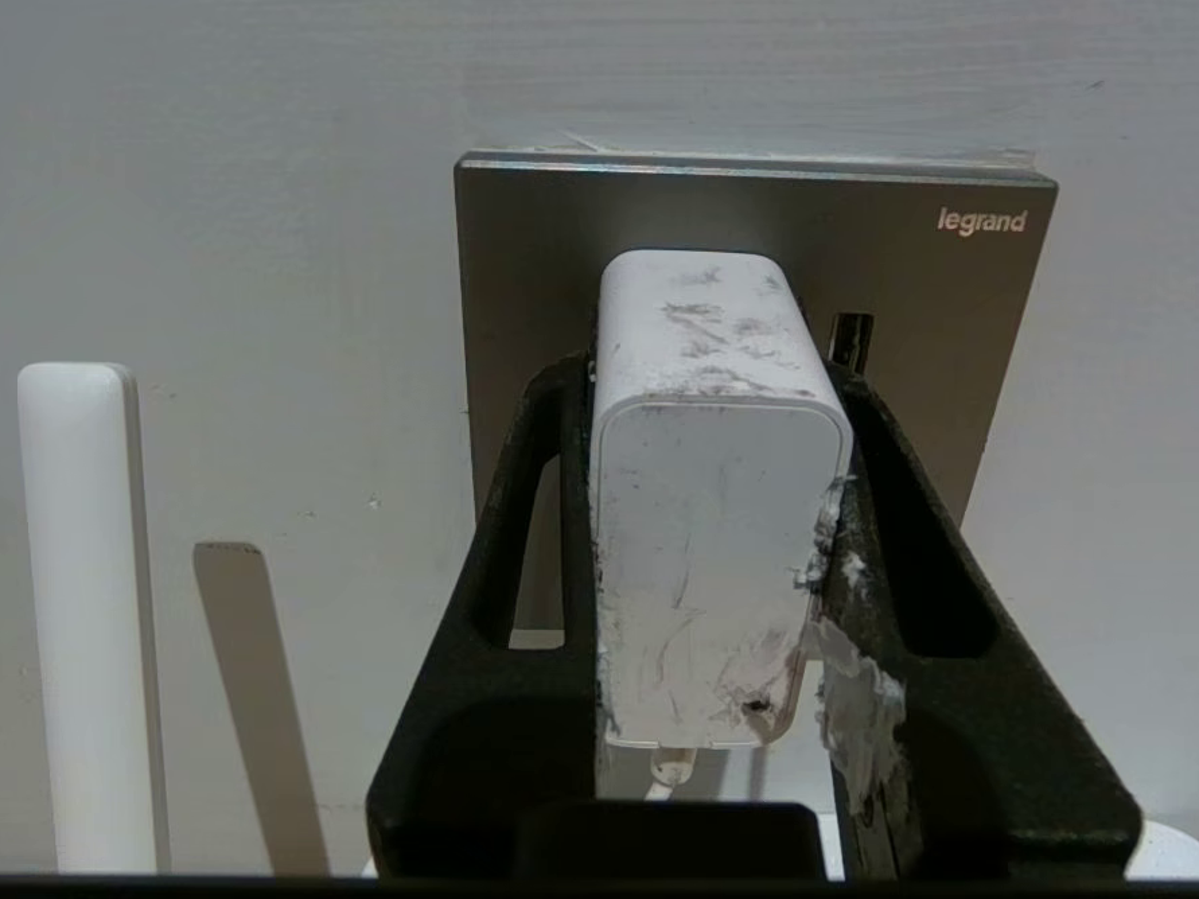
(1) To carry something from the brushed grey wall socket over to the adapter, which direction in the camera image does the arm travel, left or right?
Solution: left
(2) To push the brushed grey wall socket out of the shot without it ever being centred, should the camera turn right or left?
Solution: left
